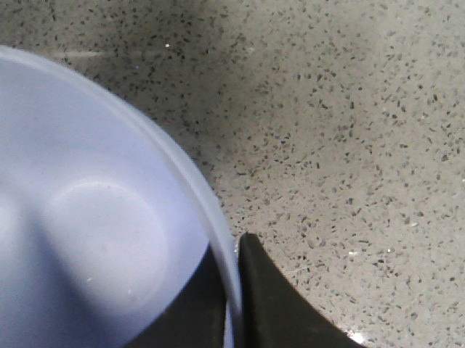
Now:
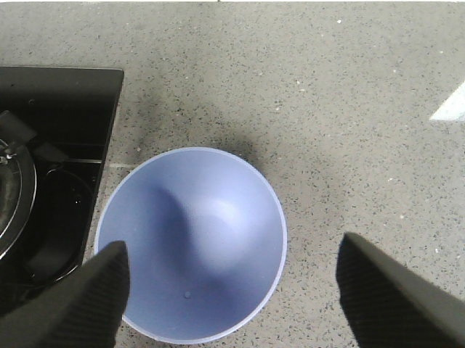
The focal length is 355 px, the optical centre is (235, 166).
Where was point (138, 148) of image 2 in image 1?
out of view
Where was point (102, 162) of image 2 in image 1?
out of view
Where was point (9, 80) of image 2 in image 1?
out of view
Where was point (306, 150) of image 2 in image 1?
[307, 28]
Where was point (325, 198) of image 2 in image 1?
[347, 132]
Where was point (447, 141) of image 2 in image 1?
out of view
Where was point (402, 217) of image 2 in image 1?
out of view
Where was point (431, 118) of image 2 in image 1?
out of view
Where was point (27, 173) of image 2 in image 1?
out of view
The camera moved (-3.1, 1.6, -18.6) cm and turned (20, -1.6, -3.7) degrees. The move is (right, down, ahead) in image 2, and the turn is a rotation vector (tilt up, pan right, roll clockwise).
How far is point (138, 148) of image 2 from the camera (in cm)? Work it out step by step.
In image 1: out of view, so can't triangulate
Estimated depth ≈ 38.7 cm
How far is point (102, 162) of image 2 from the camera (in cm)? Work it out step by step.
In image 1: out of view, so can't triangulate
Estimated depth ≈ 38.0 cm
